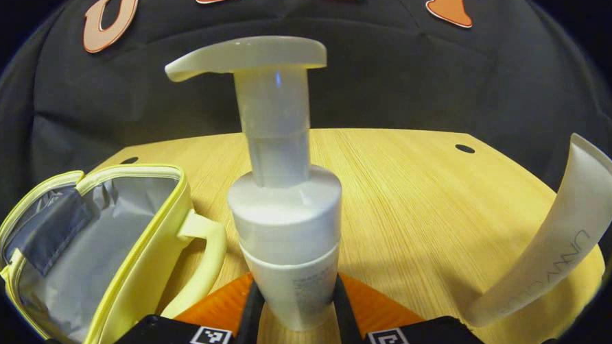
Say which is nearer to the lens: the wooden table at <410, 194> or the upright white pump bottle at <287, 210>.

upright white pump bottle

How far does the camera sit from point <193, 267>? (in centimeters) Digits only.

18.8

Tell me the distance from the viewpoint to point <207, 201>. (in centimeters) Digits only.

30.0

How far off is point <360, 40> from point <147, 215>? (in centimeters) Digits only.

55.6

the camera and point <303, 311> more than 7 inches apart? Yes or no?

No.

